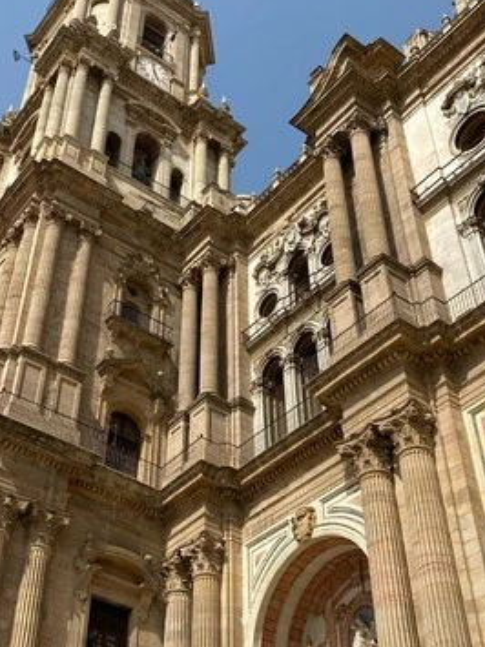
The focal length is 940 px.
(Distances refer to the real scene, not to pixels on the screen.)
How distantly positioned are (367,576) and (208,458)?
4.91 meters

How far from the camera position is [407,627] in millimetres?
14897

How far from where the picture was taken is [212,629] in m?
19.4

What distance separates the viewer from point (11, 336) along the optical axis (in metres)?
22.8

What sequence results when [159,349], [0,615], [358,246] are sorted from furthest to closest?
[159,349] > [358,246] > [0,615]

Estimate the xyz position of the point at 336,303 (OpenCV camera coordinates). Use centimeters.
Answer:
(196, -43, 1985)

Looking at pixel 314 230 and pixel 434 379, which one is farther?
pixel 314 230

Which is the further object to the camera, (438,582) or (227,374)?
(227,374)

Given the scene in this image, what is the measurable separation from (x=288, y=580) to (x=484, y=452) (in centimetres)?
565

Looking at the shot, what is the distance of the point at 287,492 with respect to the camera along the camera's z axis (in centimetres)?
2027

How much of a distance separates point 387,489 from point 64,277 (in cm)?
1150

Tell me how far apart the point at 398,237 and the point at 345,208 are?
183cm

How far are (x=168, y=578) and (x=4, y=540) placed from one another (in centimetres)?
407

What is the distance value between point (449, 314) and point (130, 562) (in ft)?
29.3

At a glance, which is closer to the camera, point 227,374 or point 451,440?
point 451,440

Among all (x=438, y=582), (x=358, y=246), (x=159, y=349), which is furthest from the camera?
(x=159, y=349)

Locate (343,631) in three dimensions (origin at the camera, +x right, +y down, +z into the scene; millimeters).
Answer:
(1974, 6064, 18860)

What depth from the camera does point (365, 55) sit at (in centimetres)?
2345

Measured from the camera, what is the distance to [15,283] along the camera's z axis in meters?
24.1

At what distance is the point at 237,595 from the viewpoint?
66.3 feet

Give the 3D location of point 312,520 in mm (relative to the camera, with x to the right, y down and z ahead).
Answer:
(1394, 3949, 19110)

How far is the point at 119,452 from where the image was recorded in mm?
23121

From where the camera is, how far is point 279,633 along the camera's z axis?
1943 cm
